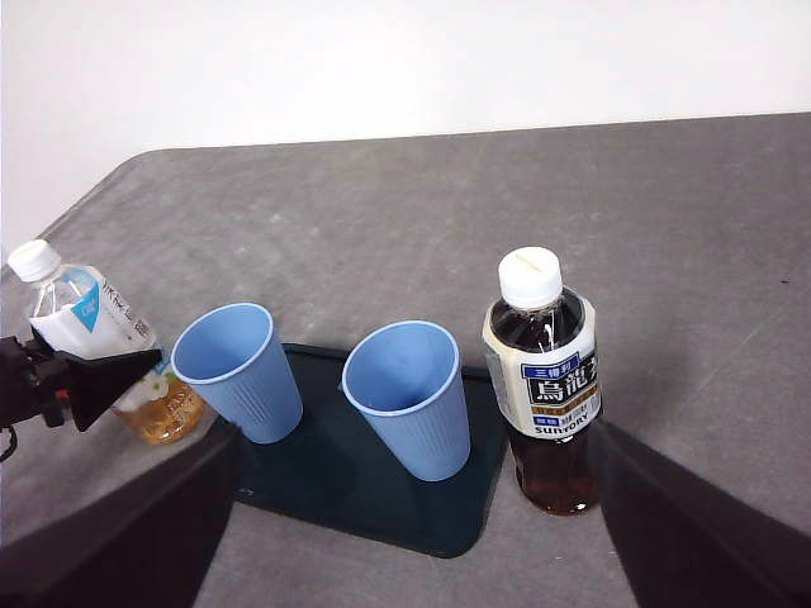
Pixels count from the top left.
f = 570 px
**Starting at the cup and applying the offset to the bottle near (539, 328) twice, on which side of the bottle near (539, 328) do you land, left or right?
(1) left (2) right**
(2)

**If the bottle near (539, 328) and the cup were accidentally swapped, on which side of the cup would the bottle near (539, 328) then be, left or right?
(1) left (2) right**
(1)

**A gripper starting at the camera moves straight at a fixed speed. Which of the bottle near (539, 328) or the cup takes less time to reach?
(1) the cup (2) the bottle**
(2)

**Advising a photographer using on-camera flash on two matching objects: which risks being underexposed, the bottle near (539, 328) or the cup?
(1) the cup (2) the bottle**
(1)

